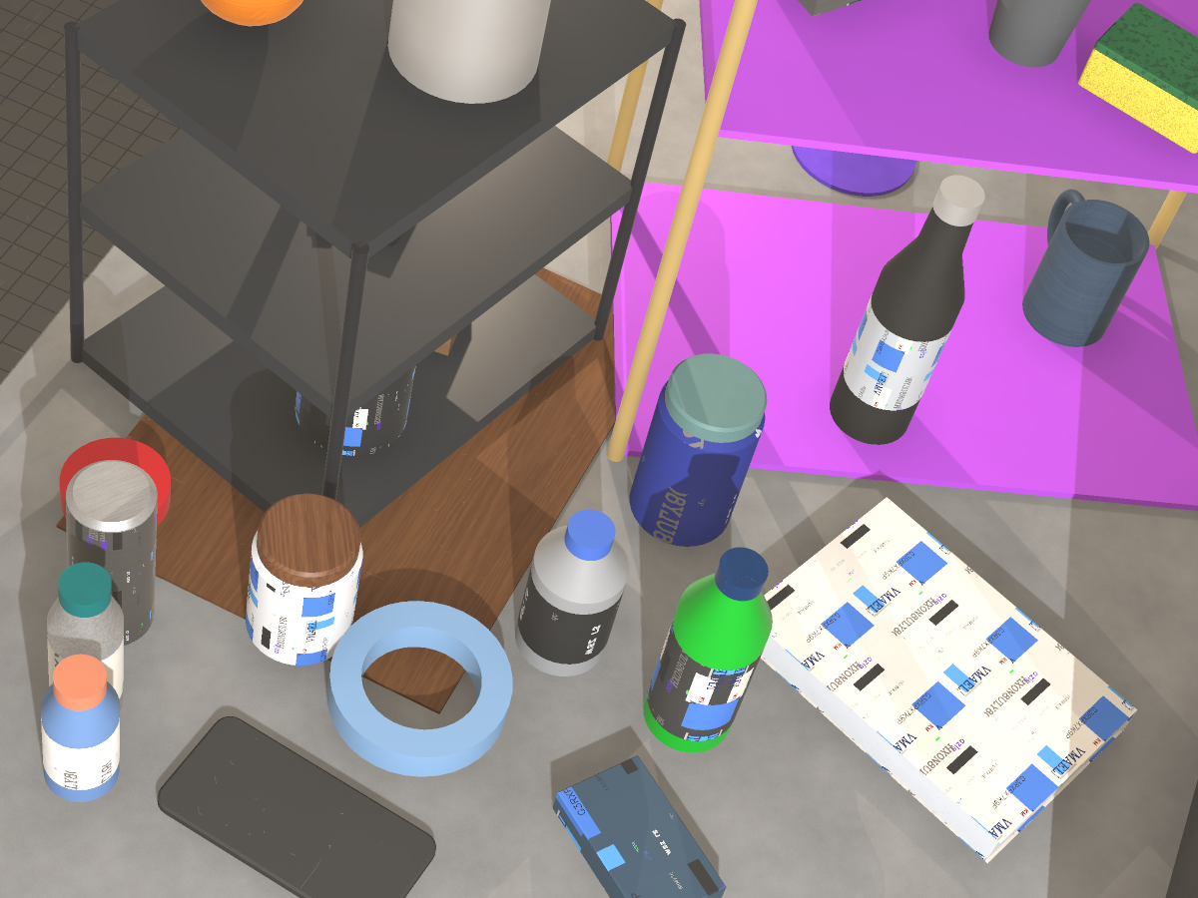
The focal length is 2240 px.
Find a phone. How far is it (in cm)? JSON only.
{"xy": [293, 818], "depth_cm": 135.3}
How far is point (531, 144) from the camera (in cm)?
152.5
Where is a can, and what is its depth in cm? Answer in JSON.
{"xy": [117, 535], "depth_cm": 131.5}
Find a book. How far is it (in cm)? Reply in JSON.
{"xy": [938, 677], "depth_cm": 147.4}
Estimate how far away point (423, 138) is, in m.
1.30
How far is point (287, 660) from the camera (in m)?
1.41
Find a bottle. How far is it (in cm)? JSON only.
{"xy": [710, 655], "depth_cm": 135.1}
